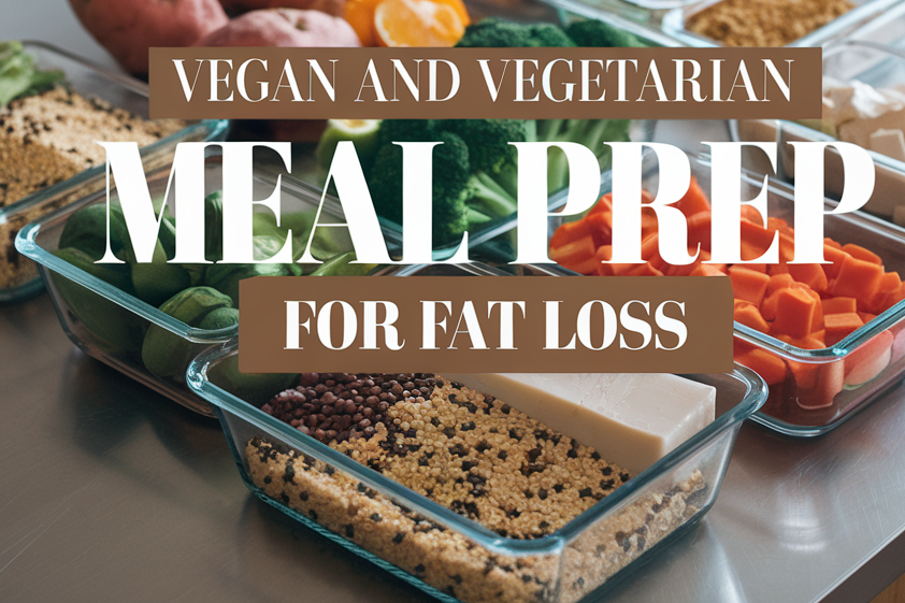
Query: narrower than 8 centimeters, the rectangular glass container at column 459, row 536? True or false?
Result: false
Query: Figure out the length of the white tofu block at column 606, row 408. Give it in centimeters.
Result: 10.5 centimeters
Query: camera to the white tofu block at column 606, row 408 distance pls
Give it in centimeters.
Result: 80.5 centimeters
